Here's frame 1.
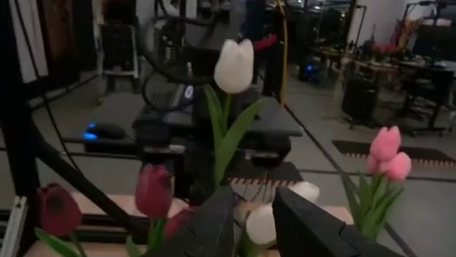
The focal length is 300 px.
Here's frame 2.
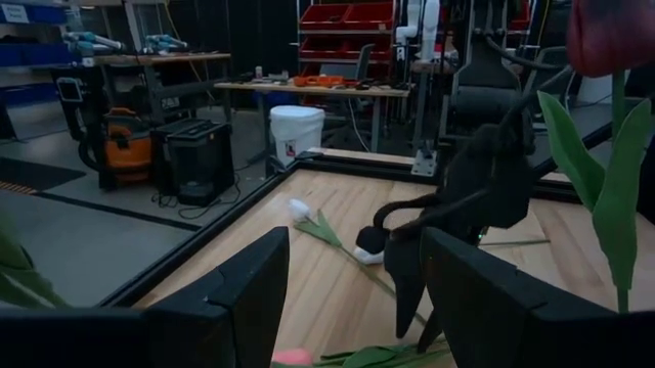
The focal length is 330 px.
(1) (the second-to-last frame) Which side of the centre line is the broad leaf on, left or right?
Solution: left
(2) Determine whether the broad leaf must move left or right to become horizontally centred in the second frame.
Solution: left
